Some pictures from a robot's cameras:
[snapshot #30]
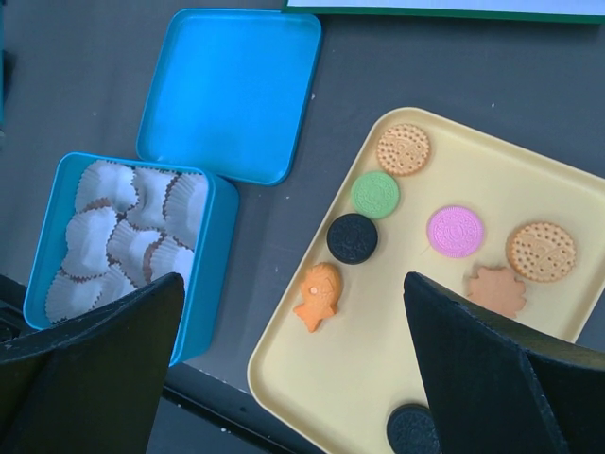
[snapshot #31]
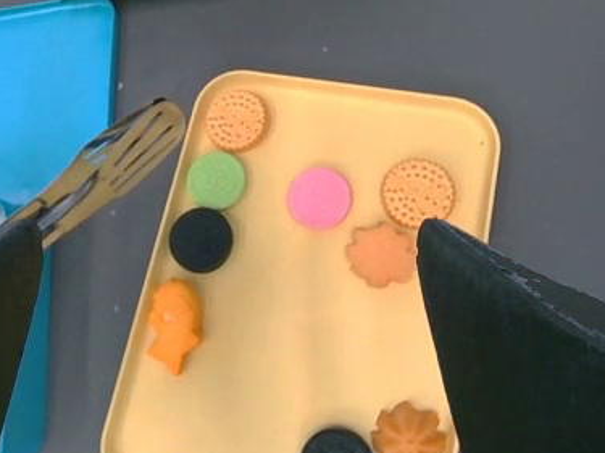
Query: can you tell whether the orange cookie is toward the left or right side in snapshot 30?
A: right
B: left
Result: A
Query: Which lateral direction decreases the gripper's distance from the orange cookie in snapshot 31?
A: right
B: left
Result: A
